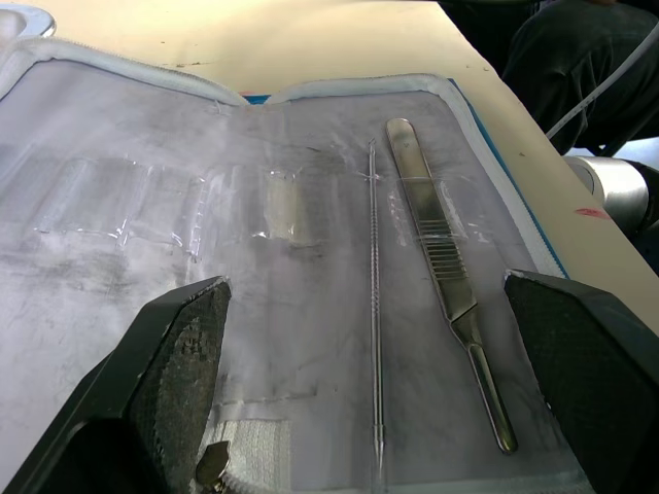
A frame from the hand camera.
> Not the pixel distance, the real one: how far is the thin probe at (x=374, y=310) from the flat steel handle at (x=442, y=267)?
22 millimeters.
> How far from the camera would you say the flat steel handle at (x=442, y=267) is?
107 millimeters.
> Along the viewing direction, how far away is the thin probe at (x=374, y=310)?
100 millimeters.
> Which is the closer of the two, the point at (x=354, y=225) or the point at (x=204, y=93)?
The point at (x=354, y=225).
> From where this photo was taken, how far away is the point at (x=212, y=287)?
87 millimeters.
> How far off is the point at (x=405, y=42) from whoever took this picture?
230 millimeters.
